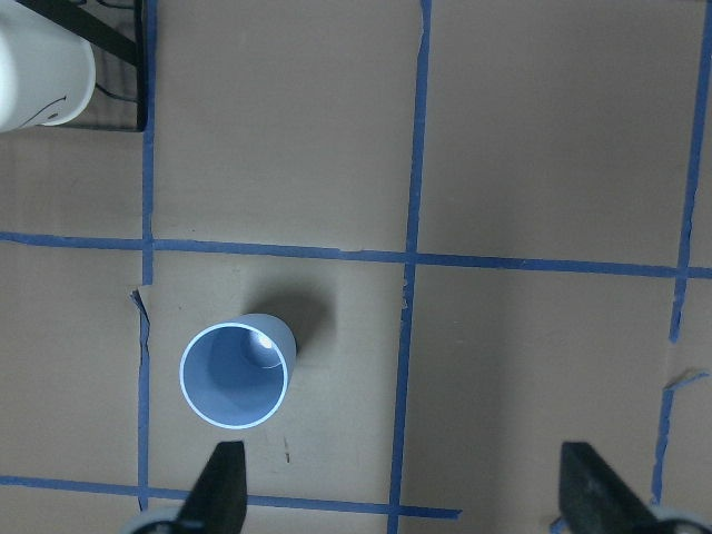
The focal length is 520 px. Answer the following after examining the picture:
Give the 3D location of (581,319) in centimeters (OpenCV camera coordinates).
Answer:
(20.0, 4.6, 46.3)

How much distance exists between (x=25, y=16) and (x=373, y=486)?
45.6cm

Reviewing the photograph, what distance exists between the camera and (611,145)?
17.66 inches

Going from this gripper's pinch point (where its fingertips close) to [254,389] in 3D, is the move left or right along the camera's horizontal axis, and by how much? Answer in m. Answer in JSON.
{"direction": "left", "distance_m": 0.101}

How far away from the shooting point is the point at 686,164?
44.8 cm

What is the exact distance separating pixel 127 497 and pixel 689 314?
549 millimetres

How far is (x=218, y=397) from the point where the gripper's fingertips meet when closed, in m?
0.278

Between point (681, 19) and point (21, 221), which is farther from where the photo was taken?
point (21, 221)

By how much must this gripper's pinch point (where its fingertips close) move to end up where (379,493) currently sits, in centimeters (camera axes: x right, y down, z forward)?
(0.7, 15.4, 32.5)

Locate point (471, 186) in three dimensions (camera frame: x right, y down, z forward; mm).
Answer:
(99, -73, 456)

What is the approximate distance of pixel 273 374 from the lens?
0.465 meters

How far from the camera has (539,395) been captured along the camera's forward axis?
1.546 feet

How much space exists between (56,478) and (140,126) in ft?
1.136

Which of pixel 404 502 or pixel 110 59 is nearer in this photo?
pixel 110 59

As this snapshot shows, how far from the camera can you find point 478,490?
1.580 feet

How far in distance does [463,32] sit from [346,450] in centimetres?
38.9

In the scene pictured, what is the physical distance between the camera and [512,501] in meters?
0.482

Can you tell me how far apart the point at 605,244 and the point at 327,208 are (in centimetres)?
24.9

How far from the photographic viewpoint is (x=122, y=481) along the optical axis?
19.46 inches

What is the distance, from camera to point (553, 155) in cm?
45.1

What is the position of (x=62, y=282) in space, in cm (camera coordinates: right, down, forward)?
(-27.5, 1.2, 47.8)

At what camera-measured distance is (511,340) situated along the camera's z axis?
46.8 centimetres

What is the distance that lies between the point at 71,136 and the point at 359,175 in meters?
0.263

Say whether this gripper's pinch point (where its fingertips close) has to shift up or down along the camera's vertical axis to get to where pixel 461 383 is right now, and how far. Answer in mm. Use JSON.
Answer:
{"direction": "down", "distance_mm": 47}
